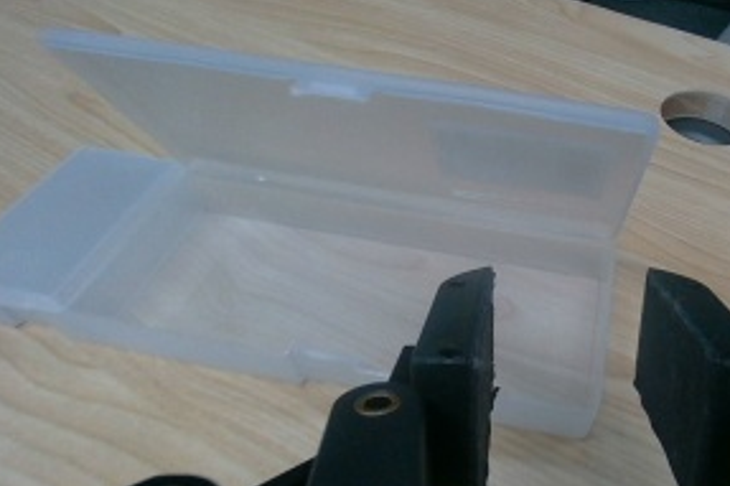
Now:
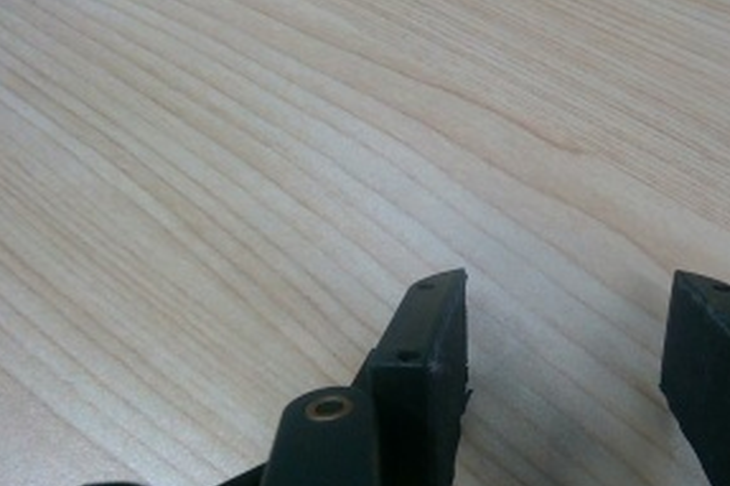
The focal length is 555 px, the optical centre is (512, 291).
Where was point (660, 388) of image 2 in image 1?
on the gripper
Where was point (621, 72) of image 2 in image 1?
out of view
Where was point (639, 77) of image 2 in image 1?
out of view
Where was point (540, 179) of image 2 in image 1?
out of view
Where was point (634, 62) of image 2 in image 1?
out of view
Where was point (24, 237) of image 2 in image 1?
out of view
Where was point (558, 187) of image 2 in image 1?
out of view
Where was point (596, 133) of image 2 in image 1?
out of view
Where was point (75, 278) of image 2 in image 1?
out of view
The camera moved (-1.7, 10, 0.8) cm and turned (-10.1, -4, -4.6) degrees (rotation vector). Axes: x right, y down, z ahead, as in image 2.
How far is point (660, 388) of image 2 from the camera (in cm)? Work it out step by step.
In image 1: it moves with the camera, so can't triangulate
Depth ≈ 11.2 cm
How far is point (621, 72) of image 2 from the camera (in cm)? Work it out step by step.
In image 1: out of view, so can't triangulate
Depth ≈ 15.8 cm
